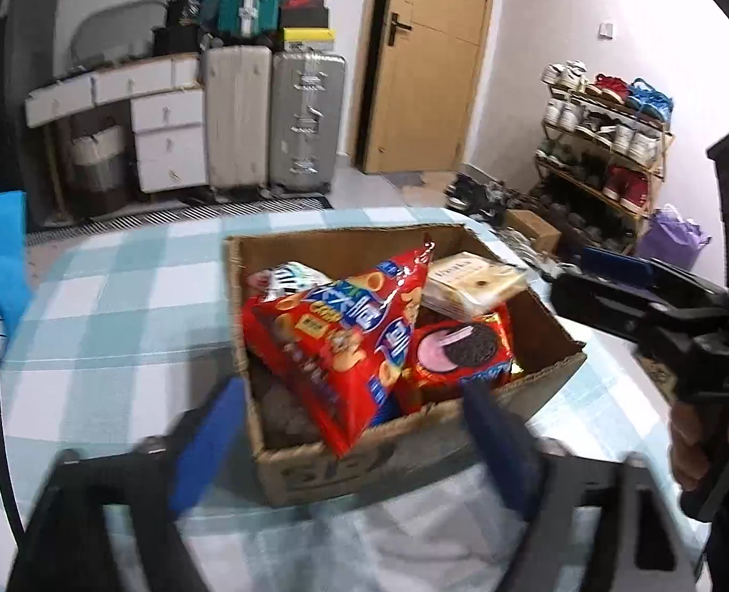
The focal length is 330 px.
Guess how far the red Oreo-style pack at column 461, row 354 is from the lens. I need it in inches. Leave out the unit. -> 8
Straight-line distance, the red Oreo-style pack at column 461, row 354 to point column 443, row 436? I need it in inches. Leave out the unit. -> 2
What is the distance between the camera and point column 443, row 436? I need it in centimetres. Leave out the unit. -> 18
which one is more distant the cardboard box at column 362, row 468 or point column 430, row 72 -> point column 430, row 72
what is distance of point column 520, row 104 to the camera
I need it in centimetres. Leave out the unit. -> 217
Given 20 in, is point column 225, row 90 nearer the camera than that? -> no
